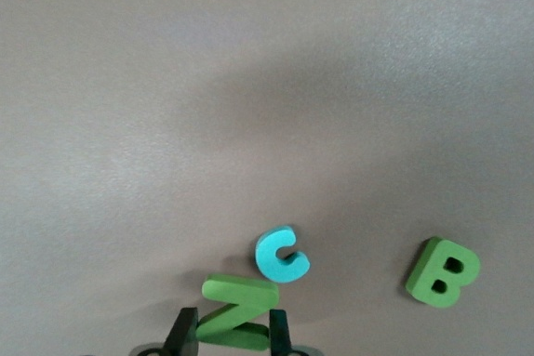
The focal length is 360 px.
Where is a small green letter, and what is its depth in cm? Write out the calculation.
Location: (447, 267)
Opposite edges: (429, 303), (459, 245)
Size in pixels = sqrt((459 - 429)**2 + (303 - 245)**2) = 65 px
Actual size ~ 3.0 cm
Distance = focal length * actual size / size in pixels = 360 * 3.0 / 65 = 16.6 cm
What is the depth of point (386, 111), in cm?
15.8
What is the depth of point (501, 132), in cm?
16.1
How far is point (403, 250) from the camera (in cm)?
17.1
